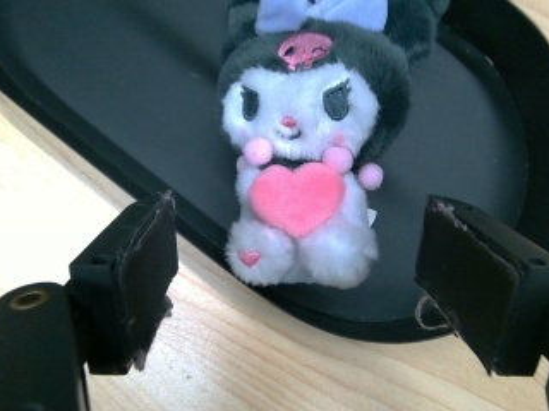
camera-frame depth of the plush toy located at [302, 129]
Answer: 126 millimeters.
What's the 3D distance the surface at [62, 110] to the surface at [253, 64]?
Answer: 102 millimeters.
